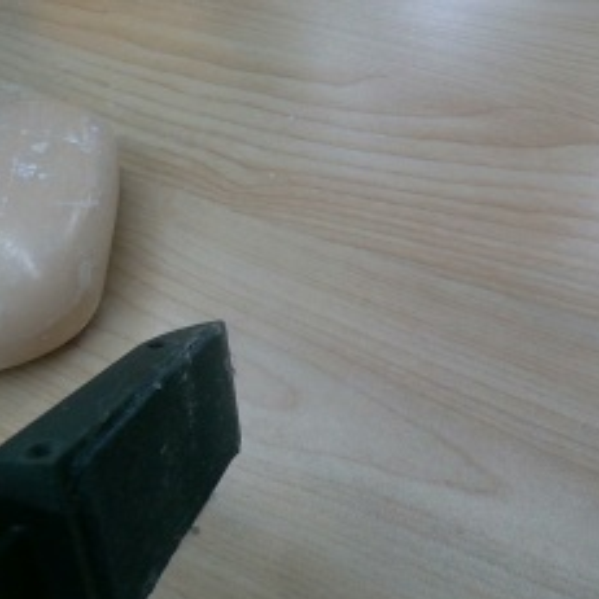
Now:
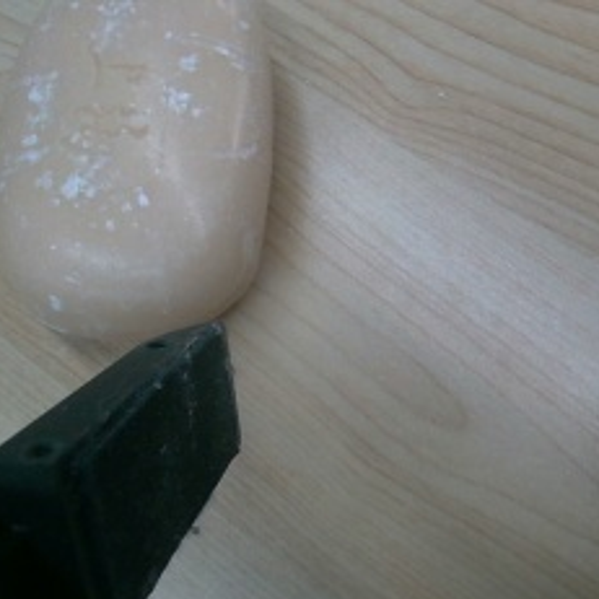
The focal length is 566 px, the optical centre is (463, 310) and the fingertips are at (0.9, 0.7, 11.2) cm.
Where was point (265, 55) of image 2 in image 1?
[115, 154]
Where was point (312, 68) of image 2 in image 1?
[162, 172]
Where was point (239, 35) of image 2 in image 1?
[89, 133]
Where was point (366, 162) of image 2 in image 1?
[206, 225]
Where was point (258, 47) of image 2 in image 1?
[105, 143]
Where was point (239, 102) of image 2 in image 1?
[84, 171]
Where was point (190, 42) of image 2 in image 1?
[43, 135]
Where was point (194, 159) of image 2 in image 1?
[36, 205]
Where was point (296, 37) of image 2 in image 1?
[149, 154]
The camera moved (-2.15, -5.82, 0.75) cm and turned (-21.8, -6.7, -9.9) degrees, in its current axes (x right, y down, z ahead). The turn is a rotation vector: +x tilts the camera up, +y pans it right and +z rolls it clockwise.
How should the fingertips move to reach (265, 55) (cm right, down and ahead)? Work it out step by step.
Match in image 1: (115, 154)
Lens distortion: small
With the camera's turn undone = (115, 154) rotated by (21.8, 6.7, 9.9) degrees = (192, -164)
Parallax in y = -164 - 55 = -219 px
Pixels from centre = -164 - 310 = -474 px
Depth = (focal length · move down - pixels from centre · move ahead) / parallax = (566 · (-5.82) - (-474) · 0.75) / (-219) = (-3294.12 - (-355.5)) / (-219) = -2938.62 / (-219) = 13.4 cm
Right of the camera = (x - centre x) · depth / focal length = (265 - 463) · 13.4 / 566 = -4.7 cm
Down from the camera = (y - centre y) · depth / focal length = (55 - 310) · 13.4 / 566 = -6.0 cm
Offset = (right, down, depth) - fingertips = (-4.7, -6.0, 13.4) - (0.9, 0.7, 11.2) = (-5.6, -6.7, 2.2) cm
Between the fingers? no
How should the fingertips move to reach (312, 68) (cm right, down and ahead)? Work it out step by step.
Match in image 1: (162, 172)
Lens distortion: small
With the camera's turn undone = (162, 172) rotated by (21.8, 6.7, 9.9) degrees = (243, -132)
Parallax in y = -132 - 68 = -200 px
Pixels from centre = -132 - 310 = -442 px
Depth = (focal length · move down - pixels from centre · move ahead) / parallax = (566 · (-5.82) - (-442) · 0.75) / (-200) = (-3294.12 - (-331.5)) / (-200) = -2962.62 / (-200) = 14.8 cm
Right of the camera = (x - centre x) · depth / focal length = (312 - 463) · 14.8 / 566 = -3.9 cm
Down from the camera = (y - centre y) · depth / focal length = (68 - 310) · 14.8 / 566 = -6.3 cm
Offset = (right, down, depth) - fingertips = (-3.9, -6.3, 14.8) - (0.9, 0.7, 11.2) = (-4.8, -7.0, 3.6) cm
Between the fingers? no
